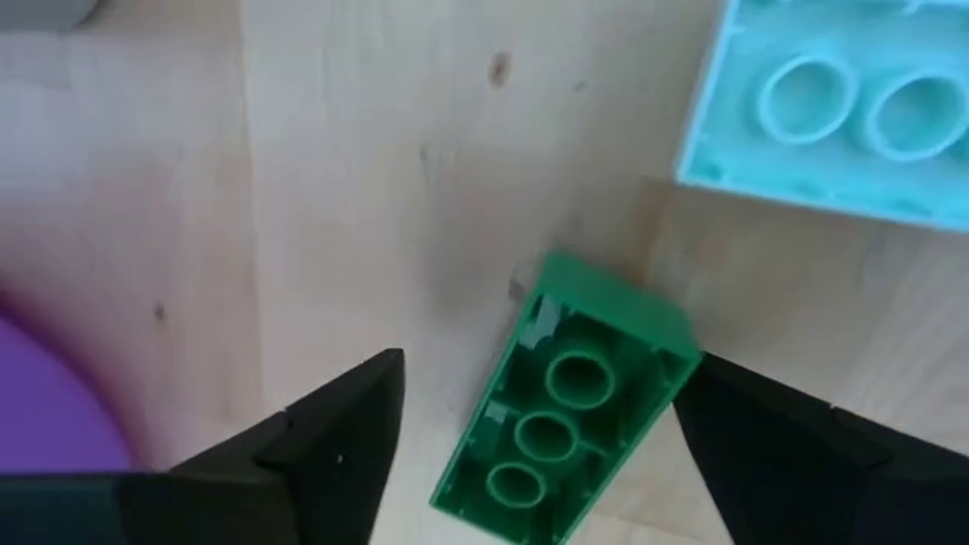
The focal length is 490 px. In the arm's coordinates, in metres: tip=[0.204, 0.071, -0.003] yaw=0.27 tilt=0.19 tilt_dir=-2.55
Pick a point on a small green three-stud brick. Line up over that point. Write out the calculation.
Small green three-stud brick: at (568, 400)
Going straight down, the gripper lands at: (533, 362)
Error right in the picture ≈ 0.009 m
Error up in the picture ≈ 0.003 m
Picture right, in the arm's axes = (cos(yaw), sin(yaw)) = (cos(0.27), sin(0.27)) = (0.964, 0.267)
Picture up, in the arm's axes = (-sin(yaw), cos(yaw)) = (-0.267, 0.964)
Move = error right × picture right + error up × picture up = 0.009 × (0.964, 0.267) + 0.003 × (-0.267, 0.964) = (0.008, 0.005) m
Goal = tip + move = (0.204, 0.071) + (0.008, 0.005) = (0.212, 0.076) m
Distance to move = √(0.008² + 0.005²) = 0.009 m
Lined up before moving (within 0.02 m)? 0.009 < 0.02, so yes
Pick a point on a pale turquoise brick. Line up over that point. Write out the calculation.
Pale turquoise brick: at (824, 105)
Going straight down, the gripper lands at: (533, 362)
Error right in the picture ≈ 0.043 m
Error up in the picture ≈ 0.055 m
Picture right, in the arm's axes = (cos(yaw), sin(yaw)) = (cos(0.27), sin(0.27)) = (0.964, 0.267)
Picture up, in the arm's axes = (-sin(yaw), cos(yaw)) = (-0.267, 0.964)
Move = error right × picture right + error up × picture up = 0.043 × (0.964, 0.267) + 0.055 × (-0.267, 0.964) = (0.027, 0.065) m
Goal = tip + move = (0.204, 0.071) + (0.027, 0.065) = (0.231, 0.136) m
Distance to move = √(0.027² + 0.065²) = 0.070 m
Lined up before moving (within 0.02 m)? 0.070 ≥ 0.02, so no
